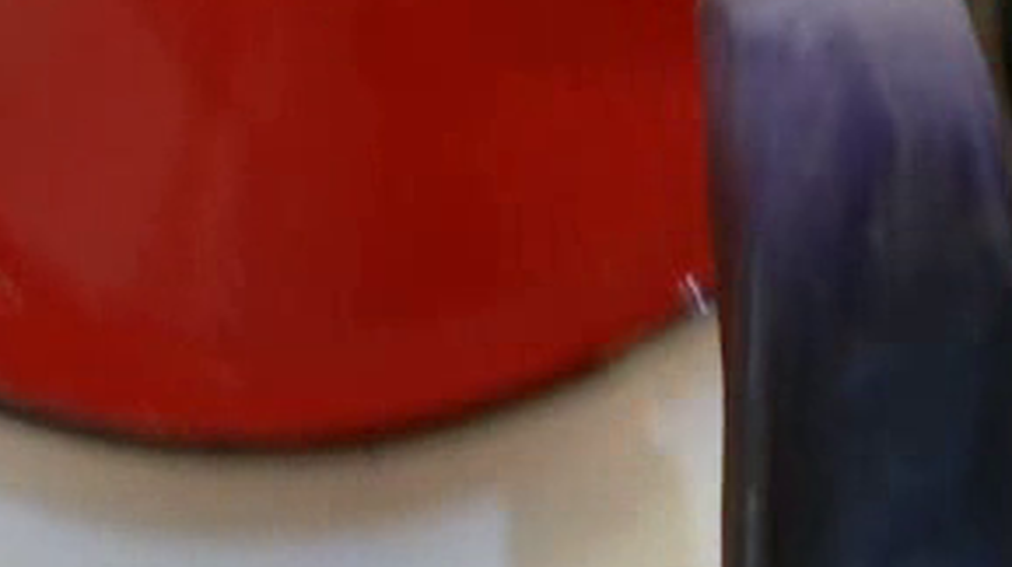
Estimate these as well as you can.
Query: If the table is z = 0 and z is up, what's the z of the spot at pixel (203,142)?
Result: Roughly 0.0 cm.
